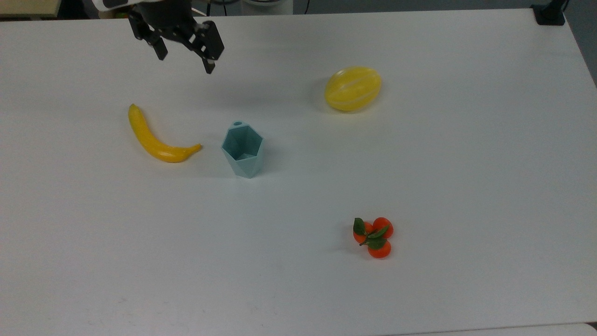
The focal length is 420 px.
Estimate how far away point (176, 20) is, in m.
0.605
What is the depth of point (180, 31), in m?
0.643
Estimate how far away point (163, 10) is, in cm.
58.1
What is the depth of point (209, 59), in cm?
69.0
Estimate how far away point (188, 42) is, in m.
0.654
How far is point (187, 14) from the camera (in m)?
0.616
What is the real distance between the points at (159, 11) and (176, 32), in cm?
5.8
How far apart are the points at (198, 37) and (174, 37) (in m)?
0.040
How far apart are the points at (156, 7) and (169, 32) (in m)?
0.080
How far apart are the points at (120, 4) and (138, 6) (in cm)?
4.1
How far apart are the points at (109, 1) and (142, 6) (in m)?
0.049
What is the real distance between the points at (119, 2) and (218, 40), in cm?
15.8
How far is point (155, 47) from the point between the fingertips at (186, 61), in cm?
5.7
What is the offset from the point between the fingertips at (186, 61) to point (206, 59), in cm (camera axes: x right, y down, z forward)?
4.5, 0.8, -4.8
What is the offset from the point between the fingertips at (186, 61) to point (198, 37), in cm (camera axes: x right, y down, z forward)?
3.5, -2.4, -6.1
